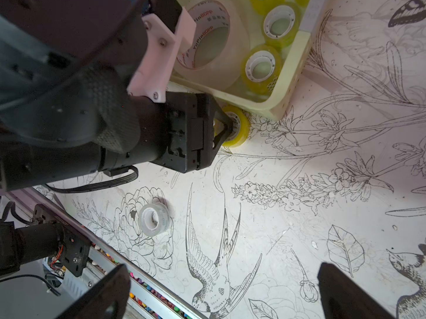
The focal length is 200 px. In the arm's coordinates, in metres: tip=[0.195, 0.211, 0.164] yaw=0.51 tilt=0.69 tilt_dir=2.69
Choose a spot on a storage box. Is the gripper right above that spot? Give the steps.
Storage box: at (299, 58)
Going straight down, the gripper lands at: (281, 220)
Error right in the picture ≈ 0.030 m
Error up in the picture ≈ 0.133 m
Picture right, in the arm's axes = (cos(yaw), sin(yaw)) = (cos(0.51), sin(0.51)) = (0.873, 0.488)
Picture up, in the arm's axes = (-sin(yaw), cos(yaw)) = (-0.488, 0.873)
Move = error right · picture right + error up · picture up = 0.030 · (0.873, 0.488) + 0.133 · (-0.488, 0.873) = (-0.039, 0.131) m
New position = tip + move = (0.195, 0.211) + (-0.039, 0.131) = (0.156, 0.342) m
Distance to move = √((-0.039)² + 0.131²) = 0.137 m
Lined up (within 0.02 m)? 0.137 ≥ 0.02, so no
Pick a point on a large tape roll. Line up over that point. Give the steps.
Large tape roll: at (235, 53)
Going straight down, the gripper lands at: (281, 220)
Error right in the picture ≈ -0.044 m
Error up in the picture ≈ 0.184 m
Picture right, in the arm's axes = (cos(yaw), sin(yaw)) = (cos(0.51), sin(0.51)) = (0.873, 0.488)
Picture up, in the arm's axes = (-sin(yaw), cos(yaw)) = (-0.488, 0.873)
Move = error right · picture right + error up · picture up = -0.044 · (0.873, 0.488) + 0.184 · (-0.488, 0.873) = (-0.128, 0.139) m
New position = tip + move = (0.195, 0.211) + (-0.128, 0.139) = (0.067, 0.350) m
Distance to move = √((-0.128)² + 0.139²) = 0.189 m
Already lined up (within 0.02 m)? 0.189 ≥ 0.02, so no
